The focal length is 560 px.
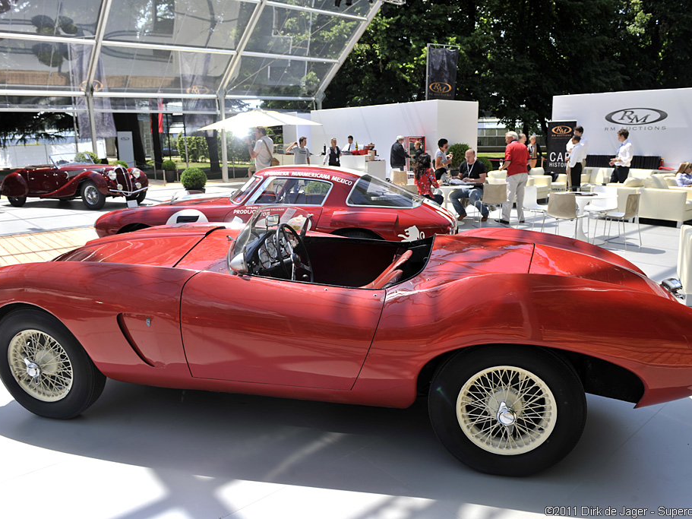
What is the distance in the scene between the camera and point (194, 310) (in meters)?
2.94

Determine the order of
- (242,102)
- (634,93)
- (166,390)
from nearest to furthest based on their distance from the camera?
(166,390) → (634,93) → (242,102)

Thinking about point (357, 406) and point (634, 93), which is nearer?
point (357, 406)

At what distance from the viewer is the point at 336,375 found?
9.27 ft

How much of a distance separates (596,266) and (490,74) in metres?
23.1

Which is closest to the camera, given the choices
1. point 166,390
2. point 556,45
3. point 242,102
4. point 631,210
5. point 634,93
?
point 166,390

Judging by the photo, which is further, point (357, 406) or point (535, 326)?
point (357, 406)

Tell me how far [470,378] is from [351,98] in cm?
2582

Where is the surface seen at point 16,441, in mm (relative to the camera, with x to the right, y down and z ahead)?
(-1861, 1029, 3134)

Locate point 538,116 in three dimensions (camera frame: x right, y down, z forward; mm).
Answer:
(9103, -6739, 26410)

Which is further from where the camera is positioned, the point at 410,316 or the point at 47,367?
the point at 47,367

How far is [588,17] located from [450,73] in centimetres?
1039

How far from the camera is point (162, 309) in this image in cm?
298

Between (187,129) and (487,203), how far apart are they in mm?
13750

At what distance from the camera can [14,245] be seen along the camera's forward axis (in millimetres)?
8657

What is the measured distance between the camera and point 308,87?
863 inches

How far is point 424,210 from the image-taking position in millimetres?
6434

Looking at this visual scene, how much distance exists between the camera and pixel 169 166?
1982 centimetres

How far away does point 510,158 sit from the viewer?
9.81 m

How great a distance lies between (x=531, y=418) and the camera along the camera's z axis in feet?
8.84

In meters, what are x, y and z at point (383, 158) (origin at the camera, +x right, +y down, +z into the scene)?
(1.39, -3.78, 20.87)

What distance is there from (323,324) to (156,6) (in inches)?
635

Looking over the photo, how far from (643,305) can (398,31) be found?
2434 cm
